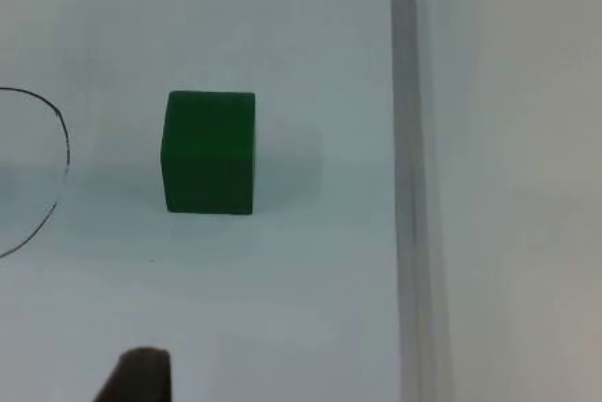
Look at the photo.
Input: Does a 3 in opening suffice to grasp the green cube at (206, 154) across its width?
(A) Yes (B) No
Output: (A) Yes
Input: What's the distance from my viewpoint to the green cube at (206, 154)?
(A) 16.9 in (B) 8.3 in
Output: (A) 16.9 in
